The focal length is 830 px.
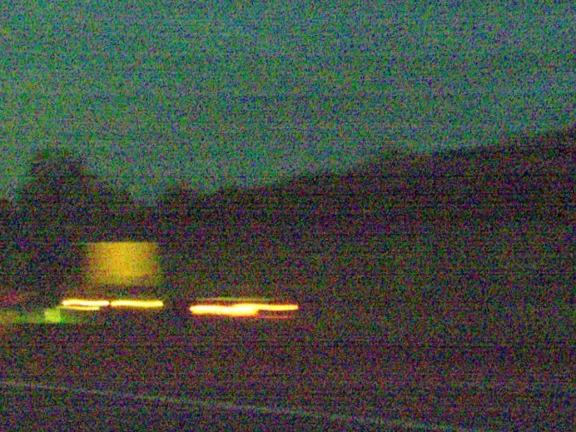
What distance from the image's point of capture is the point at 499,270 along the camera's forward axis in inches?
1465

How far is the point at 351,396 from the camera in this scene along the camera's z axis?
11075 mm

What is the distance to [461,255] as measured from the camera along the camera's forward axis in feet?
131

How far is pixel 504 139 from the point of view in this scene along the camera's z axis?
47.3 metres

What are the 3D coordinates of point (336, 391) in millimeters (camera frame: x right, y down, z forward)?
(664, 2338, 11264)

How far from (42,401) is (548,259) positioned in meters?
28.6

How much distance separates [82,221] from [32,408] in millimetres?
53661

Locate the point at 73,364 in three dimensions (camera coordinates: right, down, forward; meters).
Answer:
(-4.01, 2.69, 15.22)

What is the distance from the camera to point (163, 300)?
29451 millimetres

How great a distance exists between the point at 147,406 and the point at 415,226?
1356 inches

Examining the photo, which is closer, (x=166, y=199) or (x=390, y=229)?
(x=390, y=229)

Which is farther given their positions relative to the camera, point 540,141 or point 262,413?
point 540,141

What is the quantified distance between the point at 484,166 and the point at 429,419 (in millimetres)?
36250

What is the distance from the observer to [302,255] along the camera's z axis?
47.0m

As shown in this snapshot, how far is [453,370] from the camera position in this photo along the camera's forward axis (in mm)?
10378

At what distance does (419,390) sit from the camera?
10602 millimetres

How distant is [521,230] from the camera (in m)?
39.8

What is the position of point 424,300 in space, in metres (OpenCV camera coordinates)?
(6.13, 3.70, 37.58)

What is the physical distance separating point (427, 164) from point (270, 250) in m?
10.7

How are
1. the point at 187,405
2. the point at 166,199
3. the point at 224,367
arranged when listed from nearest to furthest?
the point at 187,405 → the point at 224,367 → the point at 166,199

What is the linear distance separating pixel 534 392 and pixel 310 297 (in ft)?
105

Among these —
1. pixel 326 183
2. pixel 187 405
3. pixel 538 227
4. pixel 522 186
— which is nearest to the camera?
pixel 187 405

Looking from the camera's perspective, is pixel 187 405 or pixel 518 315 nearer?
pixel 187 405
